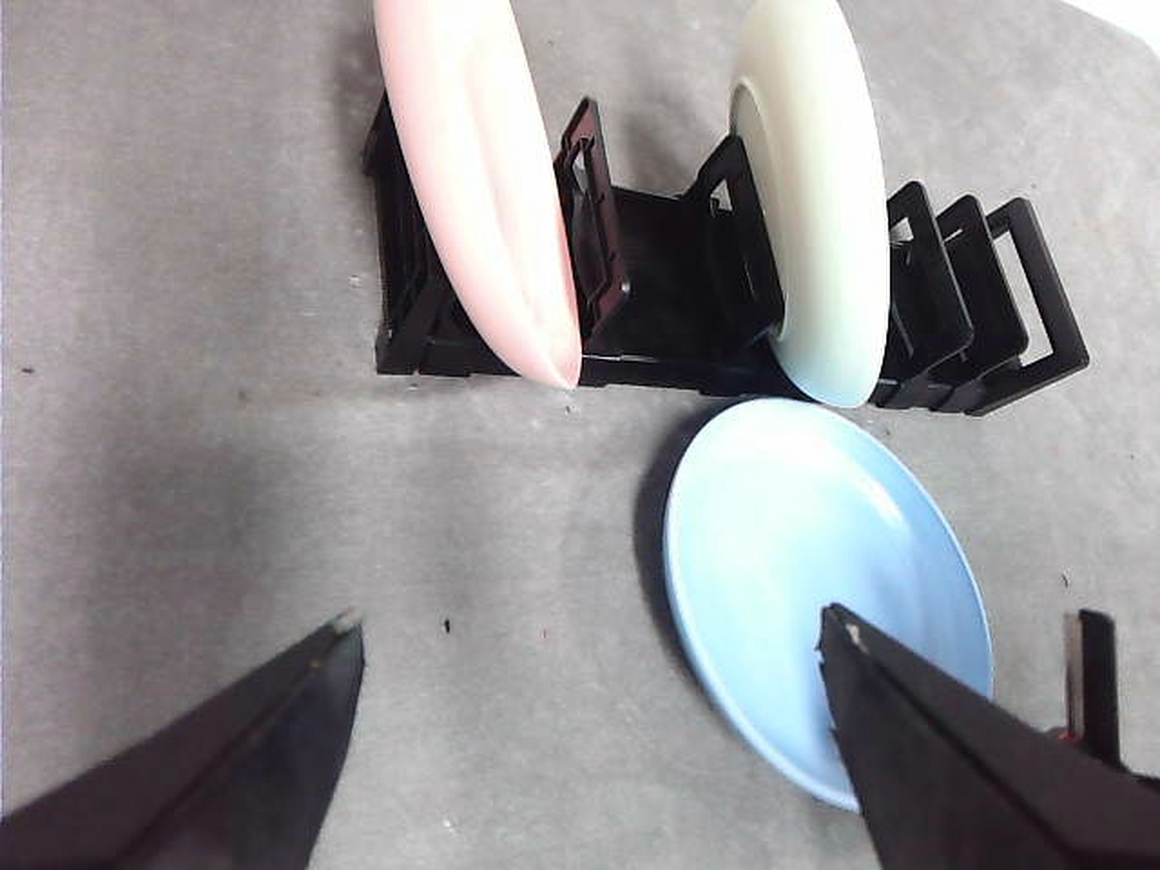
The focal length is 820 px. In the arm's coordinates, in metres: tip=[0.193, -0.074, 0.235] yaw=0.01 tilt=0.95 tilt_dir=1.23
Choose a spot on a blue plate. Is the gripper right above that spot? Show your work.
Blue plate: pixel (823, 582)
Spot straight below the gripper: (338, 790)
Gap right in the picture ≈ 0.228 m
Gap up in the picture ≈ 0.108 m
Picture right, in the arm's axes = (cos(yaw), sin(yaw)) = (cos(0.01), sin(0.01)) = (1.000, 0.010)
Picture up, in the arm's axes = (-sin(yaw), cos(yaw)) = (-0.010, 1.000)
Move = gap right * picture right + gap up * picture up = 0.228 * (1.000, 0.010) + 0.108 * (-0.010, 1.000) = (0.227, 0.110) m
Target = tip + move = (0.193, -0.074) + (0.227, 0.110) = (0.420, 0.036) m
Length of the move = sqrt(0.227^2 + 0.110^2) = 0.252 m
Lined up (within 0.02 m)? 0.252 >= 0.02, so no
